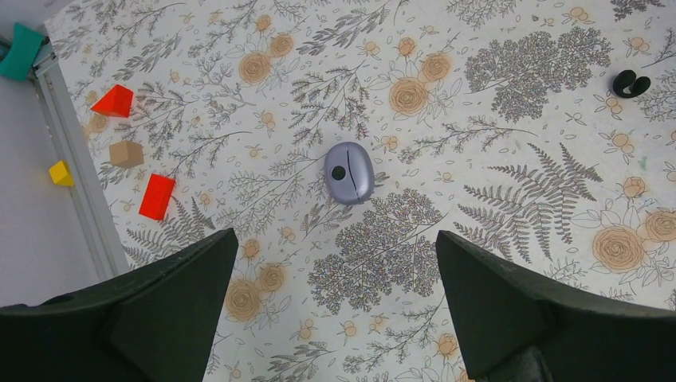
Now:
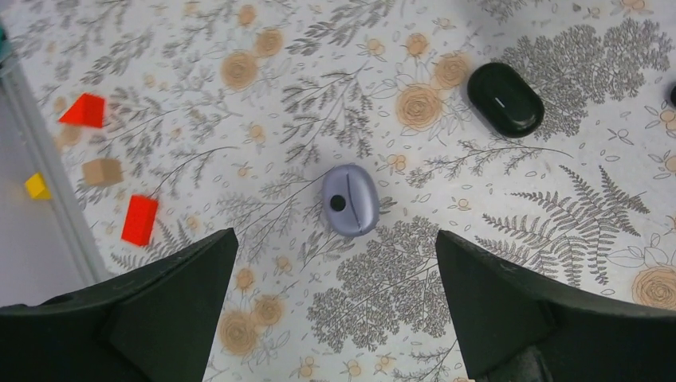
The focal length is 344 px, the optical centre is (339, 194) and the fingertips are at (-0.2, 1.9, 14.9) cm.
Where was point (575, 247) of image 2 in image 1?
[544, 211]
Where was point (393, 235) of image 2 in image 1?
[386, 205]
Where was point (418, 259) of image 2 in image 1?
[408, 225]
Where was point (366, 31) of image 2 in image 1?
[364, 36]
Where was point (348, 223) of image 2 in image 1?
[347, 192]
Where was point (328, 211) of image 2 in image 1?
[330, 181]
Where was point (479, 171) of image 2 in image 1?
[460, 149]
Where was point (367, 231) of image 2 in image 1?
[363, 199]
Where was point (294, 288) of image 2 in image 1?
[296, 256]
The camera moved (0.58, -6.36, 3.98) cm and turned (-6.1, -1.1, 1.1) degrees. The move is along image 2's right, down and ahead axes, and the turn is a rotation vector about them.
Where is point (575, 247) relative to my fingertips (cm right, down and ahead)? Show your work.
Same point in image 1: (544, 211)
Lens distortion: small
Without the rotation = (544, 211) rotated by (6.1, 1.1, -1.1) degrees = (553, 170)
Disparity in y = 170 - 247 = -77 px
Pixels from centre = 170 - 194 = -24 px
Depth = (focal length * move down - pixels from centre * move ahead) / disparity = (344 * (-6.36) - (-24) * 3.98) / (-77) = (-2187.84 - (-95.52)) / (-77) = -2092.32 / (-77) = 27.2 cm
Right of the camera ≈ 19.0 cm
Down from the camera ≈ 4.2 cm
Offset = (right, down, depth) - fingertips = (19.0, 4.2, 27.2) - (-0.2, 1.9, 14.9) = (19.2, 2.3, 12.3) cm
Between the fingers? no
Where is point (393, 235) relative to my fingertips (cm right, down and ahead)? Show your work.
Same point in image 1: (386, 205)
Lens distortion: small
Without the rotation = (386, 205) rotated by (6.1, 1.1, -1.1) degrees = (393, 167)
Disparity in y = 167 - 235 = -68 px
Pixels from centre = 167 - 194 = -27 px
Depth = (focal length * move down - pixels from centre * move ahead) / disparity = (344 * (-6.36) - (-27) * 3.98) / (-68) = (-2187.84 - (-107.46)) / (-68) = -2080.38 / (-68) = 30.6 cm
Right of the camera = (x - centre x) * depth / focal length = (393 - 339) * 30.6 / 344 = 4.8 cm
Down from the camera = (y - centre y) * depth / focal length = (235 - 194) * 30.6 / 344 = 3.6 cm
Offset = (right, down, depth) - fingertips = (4.8, 3.6, 30.6) - (-0.2, 1.9, 14.9) = (5.0, 1.7, 15.7) cm
Between the fingers? no
